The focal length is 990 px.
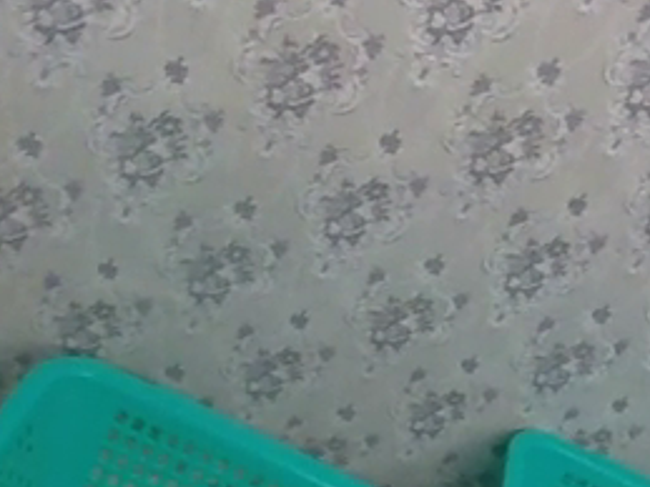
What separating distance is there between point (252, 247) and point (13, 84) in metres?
0.152

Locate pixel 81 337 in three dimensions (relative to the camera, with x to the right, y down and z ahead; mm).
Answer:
(-145, 57, 587)

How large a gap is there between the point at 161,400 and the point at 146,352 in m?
0.055

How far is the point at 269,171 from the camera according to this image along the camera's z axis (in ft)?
1.738

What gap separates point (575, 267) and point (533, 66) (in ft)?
0.445

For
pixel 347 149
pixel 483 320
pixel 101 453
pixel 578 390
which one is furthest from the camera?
pixel 578 390

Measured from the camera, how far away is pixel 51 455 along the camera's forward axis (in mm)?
546

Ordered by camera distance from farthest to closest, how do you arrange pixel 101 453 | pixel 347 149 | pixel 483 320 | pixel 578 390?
pixel 578 390 → pixel 483 320 → pixel 101 453 → pixel 347 149

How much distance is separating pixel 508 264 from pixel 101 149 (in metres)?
0.239

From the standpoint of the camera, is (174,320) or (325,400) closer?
(174,320)

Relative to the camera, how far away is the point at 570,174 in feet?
1.784

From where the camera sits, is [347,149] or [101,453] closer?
[347,149]

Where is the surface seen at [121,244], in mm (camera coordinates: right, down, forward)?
(-113, 1, 551)

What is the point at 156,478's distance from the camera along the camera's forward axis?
561mm

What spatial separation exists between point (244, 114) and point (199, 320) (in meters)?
0.139

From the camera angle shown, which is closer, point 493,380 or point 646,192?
point 646,192

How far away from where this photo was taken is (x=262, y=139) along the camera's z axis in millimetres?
518

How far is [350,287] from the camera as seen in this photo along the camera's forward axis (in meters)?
0.579

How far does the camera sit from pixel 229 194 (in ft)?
1.760

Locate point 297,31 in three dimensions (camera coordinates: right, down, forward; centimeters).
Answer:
(-1.3, -10.1, 48.5)

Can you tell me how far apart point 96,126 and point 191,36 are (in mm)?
70

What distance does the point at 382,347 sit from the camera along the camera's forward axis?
609 millimetres

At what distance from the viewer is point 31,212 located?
0.535m
